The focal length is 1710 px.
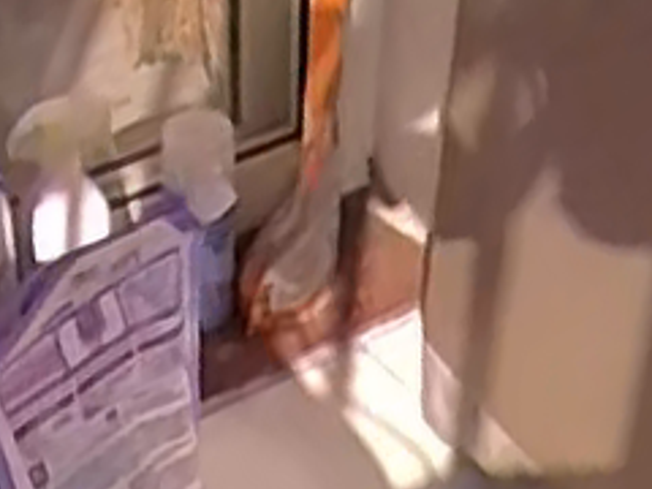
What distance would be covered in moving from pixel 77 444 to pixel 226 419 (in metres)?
0.169

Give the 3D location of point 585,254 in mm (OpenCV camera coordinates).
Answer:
(142, 6, 959)

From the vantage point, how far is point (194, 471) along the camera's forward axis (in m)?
1.146

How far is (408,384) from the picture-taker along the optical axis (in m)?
1.262

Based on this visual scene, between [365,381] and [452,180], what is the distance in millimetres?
176

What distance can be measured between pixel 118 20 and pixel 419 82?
317 mm

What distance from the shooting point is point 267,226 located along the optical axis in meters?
1.290

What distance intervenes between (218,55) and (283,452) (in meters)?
0.427

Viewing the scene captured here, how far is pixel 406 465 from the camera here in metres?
1.203

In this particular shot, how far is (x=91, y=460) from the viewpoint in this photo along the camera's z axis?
1086 millimetres

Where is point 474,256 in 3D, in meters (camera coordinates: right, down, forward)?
(0.091, 0.008, 1.078)

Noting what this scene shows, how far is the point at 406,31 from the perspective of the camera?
51.74 inches

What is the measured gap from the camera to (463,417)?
117.2 centimetres

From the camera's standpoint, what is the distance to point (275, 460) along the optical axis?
1211 millimetres

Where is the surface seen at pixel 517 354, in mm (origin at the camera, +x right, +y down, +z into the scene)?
(116, 67, 1055)

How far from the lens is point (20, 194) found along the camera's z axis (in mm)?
1117

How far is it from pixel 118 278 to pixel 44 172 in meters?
0.115
